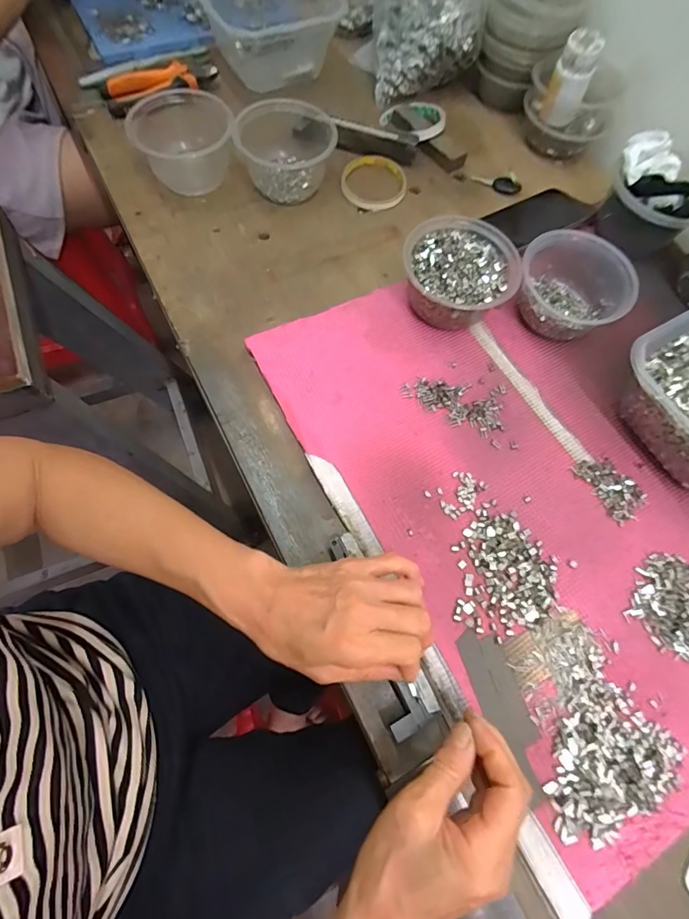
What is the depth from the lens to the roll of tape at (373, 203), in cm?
56.4
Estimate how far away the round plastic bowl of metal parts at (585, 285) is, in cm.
46.4
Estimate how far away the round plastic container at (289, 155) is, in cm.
53.5
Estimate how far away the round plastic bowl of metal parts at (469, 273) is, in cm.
46.7
